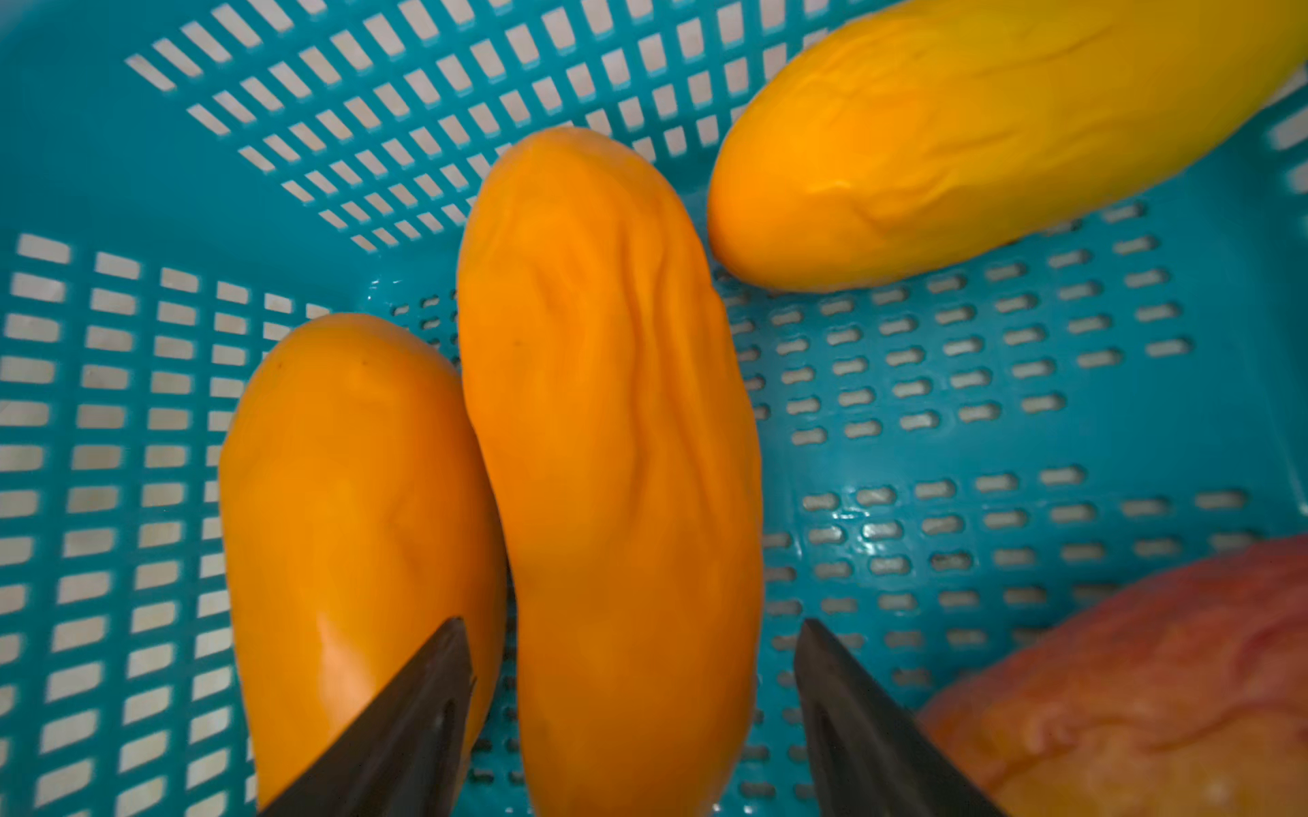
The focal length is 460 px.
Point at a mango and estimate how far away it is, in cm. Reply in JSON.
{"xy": [610, 415], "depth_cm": 8.2}
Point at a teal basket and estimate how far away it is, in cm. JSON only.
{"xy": [1033, 427], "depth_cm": 12.2}
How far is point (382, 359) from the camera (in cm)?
11.3
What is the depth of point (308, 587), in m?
0.10
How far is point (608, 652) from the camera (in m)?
0.08
